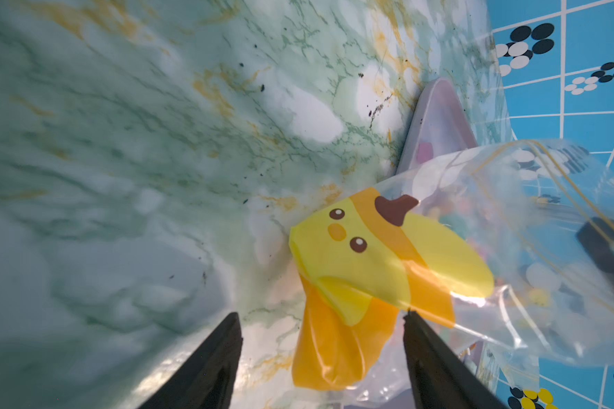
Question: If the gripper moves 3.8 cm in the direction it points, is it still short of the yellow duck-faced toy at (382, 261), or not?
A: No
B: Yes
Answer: A

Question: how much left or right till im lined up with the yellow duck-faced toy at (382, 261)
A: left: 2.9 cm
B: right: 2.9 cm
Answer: B

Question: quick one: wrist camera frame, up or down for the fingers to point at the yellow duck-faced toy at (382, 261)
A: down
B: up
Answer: B

